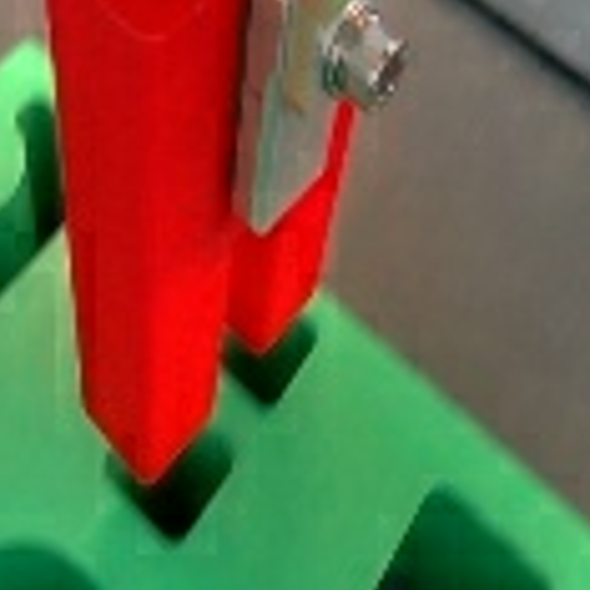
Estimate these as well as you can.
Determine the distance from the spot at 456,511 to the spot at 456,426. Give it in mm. 17 mm.
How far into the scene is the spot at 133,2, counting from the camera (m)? 0.105 m.
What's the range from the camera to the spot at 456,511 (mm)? 220 mm.
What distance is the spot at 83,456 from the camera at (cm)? 20.3 cm.
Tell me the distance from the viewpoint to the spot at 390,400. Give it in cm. 22.6 cm.
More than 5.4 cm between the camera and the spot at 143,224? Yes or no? Yes.
